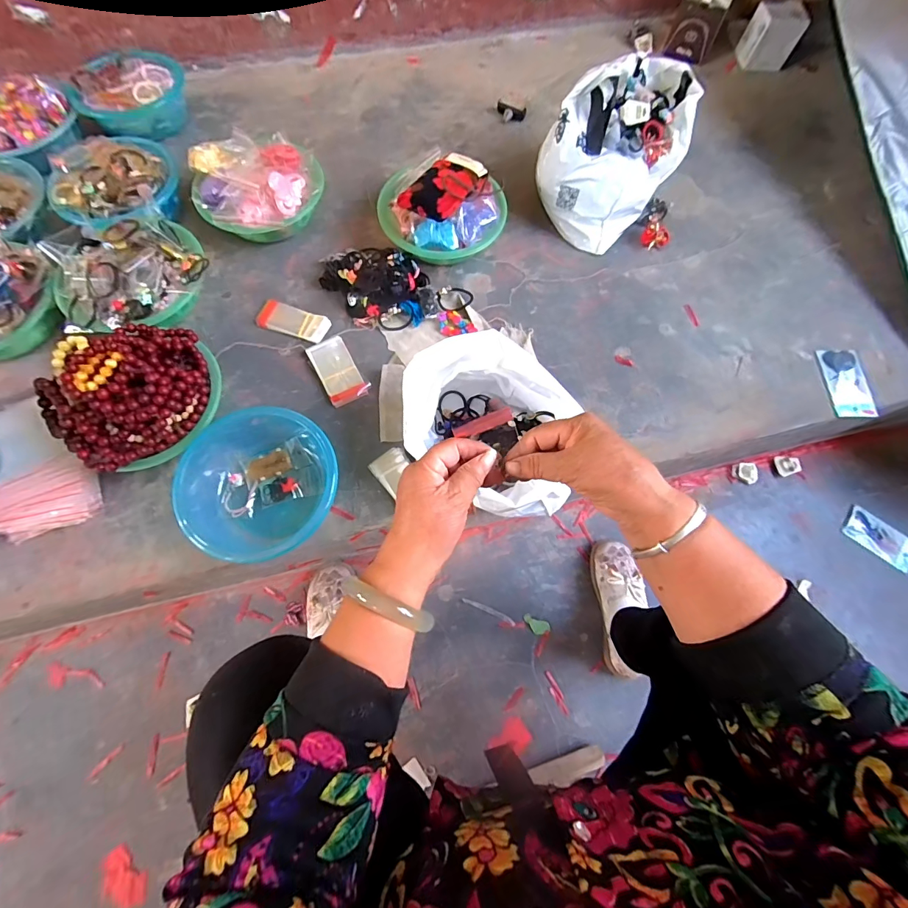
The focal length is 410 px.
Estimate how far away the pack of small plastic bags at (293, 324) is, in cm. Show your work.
Edge pixels: (259, 311), (328, 333)
Physical size ≈ 13.1 cm
Apparent size = √((328 − 259)² + (333 − 311)²) = 72 px
Depth = focal length × physical size ÷ apparent size = 410 × 13.1 ÷ 72 = 74.6 cm
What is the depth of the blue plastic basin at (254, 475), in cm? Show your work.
Edge pixels: (171, 487), (337, 487)
Physical size ≈ 25.3 cm
Apparent size = 337 − 171 = 166 px
Depth = focal length × physical size ÷ apparent size = 410 × 25.3 ÷ 166 = 62.5 cm
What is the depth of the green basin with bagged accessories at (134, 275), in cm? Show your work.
Edge pixels: (41, 252), (204, 252)
Physical size ≈ 28.3 cm
Apparent size = 204 − 41 = 163 px
Depth = focal length × physical size ÷ apparent size = 410 × 28.3 ÷ 163 = 71.2 cm
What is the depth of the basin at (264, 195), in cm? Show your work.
Edge pixels: (190, 188), (324, 188)
Physical size ≈ 26.0 cm
Apparent size = 324 − 190 = 134 px
Depth = focal length × physical size ÷ apparent size = 410 × 26.0 ÷ 134 = 79.6 cm
